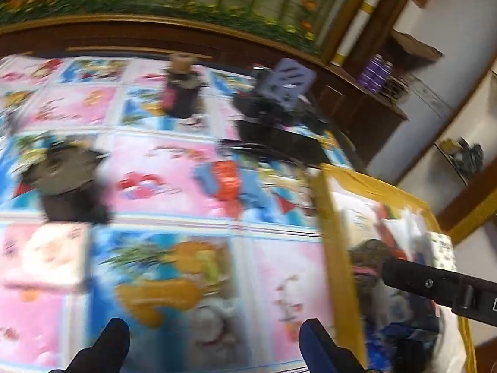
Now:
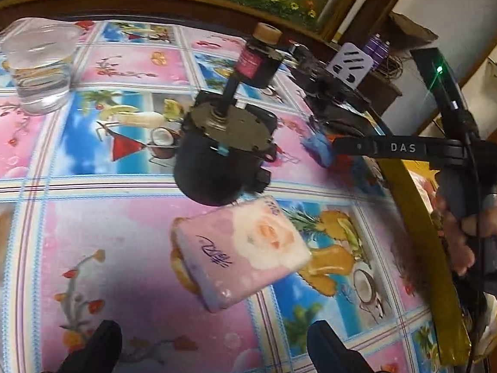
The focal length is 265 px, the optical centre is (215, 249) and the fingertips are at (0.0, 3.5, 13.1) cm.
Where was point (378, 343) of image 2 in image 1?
out of view
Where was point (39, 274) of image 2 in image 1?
out of view
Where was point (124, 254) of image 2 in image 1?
out of view
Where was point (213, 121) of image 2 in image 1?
[47, 170]
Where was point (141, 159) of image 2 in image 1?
[29, 197]
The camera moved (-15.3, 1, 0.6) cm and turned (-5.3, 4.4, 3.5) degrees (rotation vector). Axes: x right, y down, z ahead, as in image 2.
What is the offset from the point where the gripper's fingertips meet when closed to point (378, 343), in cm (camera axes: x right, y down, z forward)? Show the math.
Match in image 1: out of view, so can't triangulate
Depth by eye ≈ 18.7 cm
Right of the camera ≈ 14.1 cm
Down from the camera ≈ 8.1 cm
Offset = (right, down, depth) − fingertips = (14.1, 8.1, 18.7) − (0.0, 3.5, 13.1) = (14.1, 4.6, 5.6) cm
If I closed now, would that point be between the fingertips? no
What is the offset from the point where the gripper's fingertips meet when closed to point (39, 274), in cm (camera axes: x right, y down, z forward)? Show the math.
Match in image 1: out of view, so can't triangulate
Depth by eye ≈ 13.3 cm
Right of the camera ≈ -10.5 cm
Down from the camera ≈ 1.5 cm
Offset = (right, down, depth) − fingertips = (-10.5, 1.5, 13.3) − (0.0, 3.5, 13.1) = (-10.5, -2.0, 0.2) cm
If I closed now, would that point be between the fingertips? no
